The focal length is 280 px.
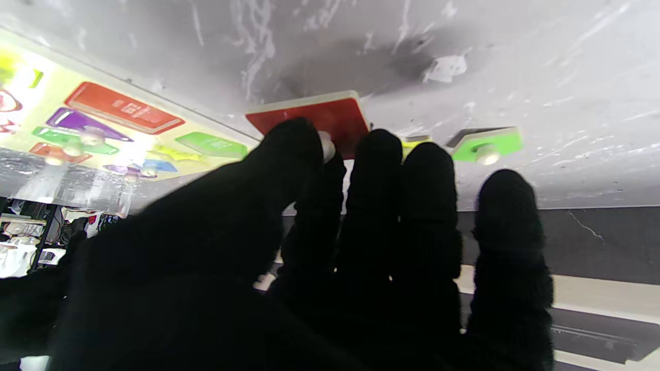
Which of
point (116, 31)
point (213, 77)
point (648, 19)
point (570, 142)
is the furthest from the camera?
point (570, 142)

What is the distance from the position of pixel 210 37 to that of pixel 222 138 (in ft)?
0.307

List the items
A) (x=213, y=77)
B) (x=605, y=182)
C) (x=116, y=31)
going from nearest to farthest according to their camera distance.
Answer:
1. (x=116, y=31)
2. (x=213, y=77)
3. (x=605, y=182)

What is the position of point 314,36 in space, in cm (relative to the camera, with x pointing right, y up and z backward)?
(-0.6, 5.3, -10.2)

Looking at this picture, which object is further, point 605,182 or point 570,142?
point 605,182

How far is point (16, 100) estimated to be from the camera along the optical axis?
0.521 ft

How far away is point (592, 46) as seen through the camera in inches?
3.80

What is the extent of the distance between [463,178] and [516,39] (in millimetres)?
178

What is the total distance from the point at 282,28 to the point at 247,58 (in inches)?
0.96

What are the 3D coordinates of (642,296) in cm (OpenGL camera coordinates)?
(33.8, -12.5, -29.9)

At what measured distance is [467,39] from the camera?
9.8cm

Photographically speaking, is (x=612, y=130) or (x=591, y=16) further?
(x=612, y=130)

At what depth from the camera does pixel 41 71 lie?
13.1cm

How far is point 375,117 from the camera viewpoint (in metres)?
0.157

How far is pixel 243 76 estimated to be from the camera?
0.421 ft

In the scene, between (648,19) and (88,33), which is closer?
(648,19)

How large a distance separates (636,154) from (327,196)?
0.210 meters

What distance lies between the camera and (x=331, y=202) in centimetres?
12.6

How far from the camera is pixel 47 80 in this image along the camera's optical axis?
0.451ft

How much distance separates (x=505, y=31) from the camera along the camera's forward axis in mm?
93

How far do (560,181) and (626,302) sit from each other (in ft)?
0.641

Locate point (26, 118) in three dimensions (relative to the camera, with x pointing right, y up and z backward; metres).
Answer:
(-0.205, 0.042, -0.184)

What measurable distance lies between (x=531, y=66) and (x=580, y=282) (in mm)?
355
